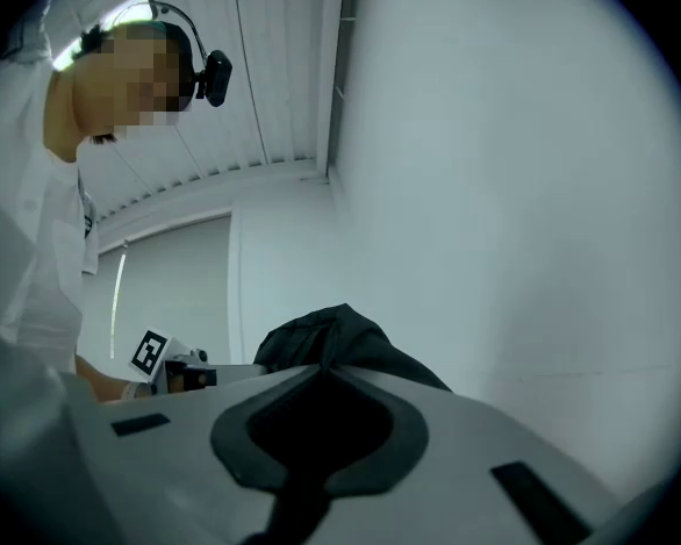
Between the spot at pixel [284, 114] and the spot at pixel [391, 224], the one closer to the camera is the spot at pixel [391, 224].
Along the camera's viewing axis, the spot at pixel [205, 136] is 101.3 cm out.
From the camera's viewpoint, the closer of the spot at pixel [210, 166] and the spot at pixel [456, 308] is the spot at pixel [456, 308].
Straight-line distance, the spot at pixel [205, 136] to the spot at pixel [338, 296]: 176.7 cm.
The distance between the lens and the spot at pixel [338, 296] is 123.7 cm.
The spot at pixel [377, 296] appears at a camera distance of 102.4 cm.
